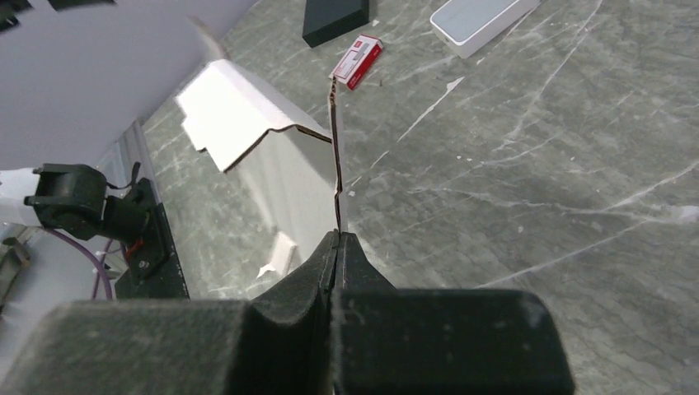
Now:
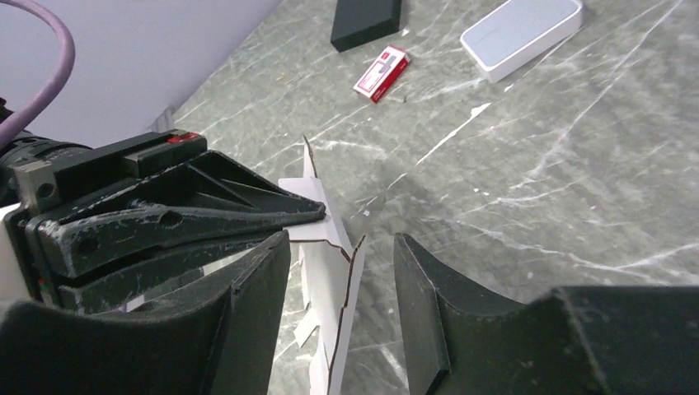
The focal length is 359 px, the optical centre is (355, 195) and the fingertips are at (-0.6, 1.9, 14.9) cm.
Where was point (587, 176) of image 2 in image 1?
[563, 131]
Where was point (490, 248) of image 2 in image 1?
[479, 209]
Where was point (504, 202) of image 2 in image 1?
[488, 164]
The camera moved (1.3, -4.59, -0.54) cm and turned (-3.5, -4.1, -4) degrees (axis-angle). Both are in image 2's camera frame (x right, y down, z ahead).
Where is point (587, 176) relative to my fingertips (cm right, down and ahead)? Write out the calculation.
In image 1: (563, 131)
Lens distortion: small
Without the rotation = (563, 131) rotated by (3.5, 4.1, 4) degrees = (607, 121)
Shift in y = 121 - 176 = -55 px
Pixels from centre = 121 - 195 = -74 px
Depth = (focal length × move down - pixels from centre × move ahead) / shift = (359 × (-4.59) - (-74) × (-0.54)) / (-55) = (-1647.81 - 39.96) / (-55) = -1687.77 / (-55) = 30.7 cm
Right of the camera ≈ 20.0 cm
Down from the camera ≈ -1.7 cm
From the fingertips = (right, down, depth) - fingertips = (20.0, -1.7, 30.7) - (-0.6, 1.9, 14.9) = (20.6, -3.6, 15.8) cm
If I closed now, would that point be between the fingertips? no
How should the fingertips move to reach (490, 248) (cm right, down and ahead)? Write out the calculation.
In image 1: (479, 209)
Lens distortion: small
Without the rotation = (479, 209) rotated by (3.5, 4.1, 4) degrees = (508, 197)
Shift in y = 197 - 248 = -51 px
Pixels from centre = 197 - 195 = 2 px
Depth = (focal length × move down - pixels from centre × move ahead) / shift = (359 × (-4.59) - 2 × (-0.54)) / (-51) = (-1647.81 - (-1.08)) / (-51) = -1646.73 / (-51) = 32.3 cm
Right of the camera = (x - centre x) × depth / focal length = (490 - 355) × 32.3 / 359 = 12.1 cm
Down from the camera = (y - centre y) × depth / focal length = (248 - 195) × 32.3 / 359 = 4.8 cm
From the fingertips = (right, down, depth) - fingertips = (12.1, 4.8, 32.3) - (-0.6, 1.9, 14.9) = (12.7, 2.9, 17.4) cm
If I closed now, would that point be between the fingertips? no
